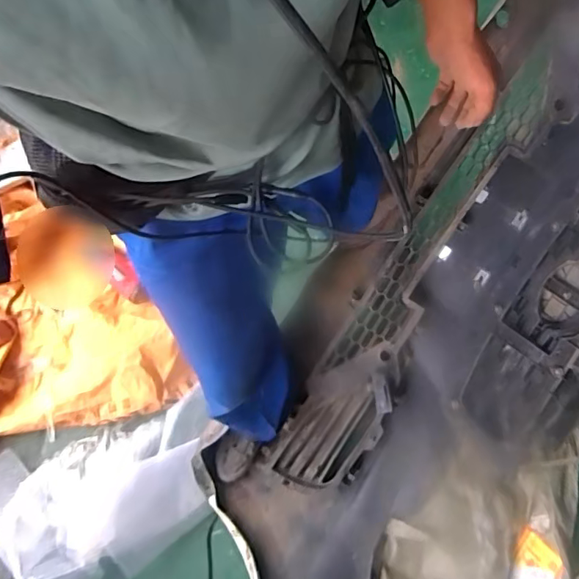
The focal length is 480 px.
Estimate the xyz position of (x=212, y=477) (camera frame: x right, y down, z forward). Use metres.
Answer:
(-0.144, 0.383, 1.211)

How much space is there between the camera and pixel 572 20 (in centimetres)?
79.8

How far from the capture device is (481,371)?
1.145 metres

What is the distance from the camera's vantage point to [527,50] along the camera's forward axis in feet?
2.956

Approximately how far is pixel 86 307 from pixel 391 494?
0.882m

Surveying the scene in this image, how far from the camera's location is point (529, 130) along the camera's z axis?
37.27 inches

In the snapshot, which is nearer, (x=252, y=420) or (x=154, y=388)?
(x=252, y=420)

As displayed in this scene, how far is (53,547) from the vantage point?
1.277 m

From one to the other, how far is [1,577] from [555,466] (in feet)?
4.067

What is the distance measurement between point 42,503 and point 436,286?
3.332 feet

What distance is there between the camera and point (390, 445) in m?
1.198

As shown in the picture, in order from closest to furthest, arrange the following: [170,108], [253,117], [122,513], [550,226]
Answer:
[170,108]
[253,117]
[550,226]
[122,513]

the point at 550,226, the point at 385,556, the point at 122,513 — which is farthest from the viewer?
the point at 122,513

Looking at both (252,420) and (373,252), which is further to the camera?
(373,252)

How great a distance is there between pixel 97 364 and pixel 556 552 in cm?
110.4

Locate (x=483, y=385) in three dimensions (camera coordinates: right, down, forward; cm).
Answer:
(47.0, 22.2, 114.9)

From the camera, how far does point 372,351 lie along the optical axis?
118.6 cm

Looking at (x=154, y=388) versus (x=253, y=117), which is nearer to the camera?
(x=253, y=117)

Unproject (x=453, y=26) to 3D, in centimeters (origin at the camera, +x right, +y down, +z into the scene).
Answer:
(16.4, -26.5, 41.8)

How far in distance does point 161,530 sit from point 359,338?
0.573 m

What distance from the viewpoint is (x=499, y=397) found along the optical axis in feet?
3.711

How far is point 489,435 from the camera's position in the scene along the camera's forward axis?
1.148m

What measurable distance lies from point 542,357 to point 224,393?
0.715 metres
